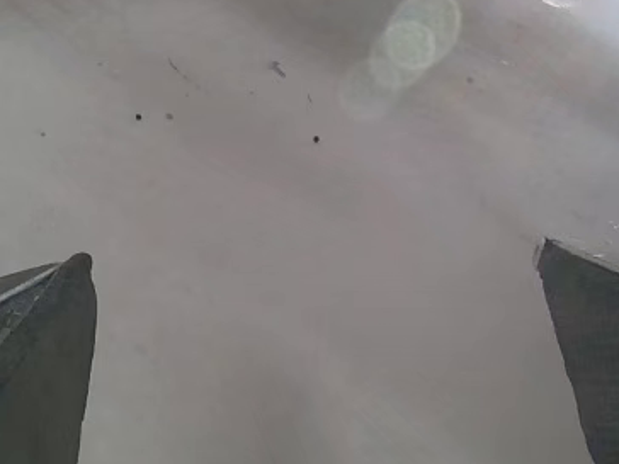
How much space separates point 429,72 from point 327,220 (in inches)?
4.35

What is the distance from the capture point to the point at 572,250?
0.091 m

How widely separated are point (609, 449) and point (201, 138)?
141 mm

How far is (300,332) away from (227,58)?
0.357 feet

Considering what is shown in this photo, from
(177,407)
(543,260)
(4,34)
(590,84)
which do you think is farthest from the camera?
(590,84)

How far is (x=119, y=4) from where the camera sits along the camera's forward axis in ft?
0.740

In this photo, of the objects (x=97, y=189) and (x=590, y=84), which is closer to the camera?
(x=97, y=189)

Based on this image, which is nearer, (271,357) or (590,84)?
(271,357)

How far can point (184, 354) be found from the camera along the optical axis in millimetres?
147

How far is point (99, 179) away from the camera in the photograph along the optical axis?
0.170m

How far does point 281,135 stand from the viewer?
8.37 inches

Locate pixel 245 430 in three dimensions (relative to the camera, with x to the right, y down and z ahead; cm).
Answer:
(-1.4, 4.2, 14.1)

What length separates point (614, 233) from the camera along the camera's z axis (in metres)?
0.251

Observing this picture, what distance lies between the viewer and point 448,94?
27.0 centimetres

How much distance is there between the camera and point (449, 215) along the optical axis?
220 mm

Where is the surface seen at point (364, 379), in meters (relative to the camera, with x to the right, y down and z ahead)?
(0.013, 0.035, 0.163)

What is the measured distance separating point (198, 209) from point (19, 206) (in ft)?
0.149

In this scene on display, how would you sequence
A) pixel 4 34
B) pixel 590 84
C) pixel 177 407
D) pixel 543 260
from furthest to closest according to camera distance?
pixel 590 84, pixel 4 34, pixel 177 407, pixel 543 260

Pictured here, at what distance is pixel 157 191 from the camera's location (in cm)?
17.6

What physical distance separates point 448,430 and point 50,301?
0.365 ft

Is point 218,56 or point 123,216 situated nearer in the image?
point 123,216

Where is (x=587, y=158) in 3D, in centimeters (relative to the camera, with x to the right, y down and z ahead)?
(11.1, -2.9, 27.9)

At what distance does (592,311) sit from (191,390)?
0.086 meters
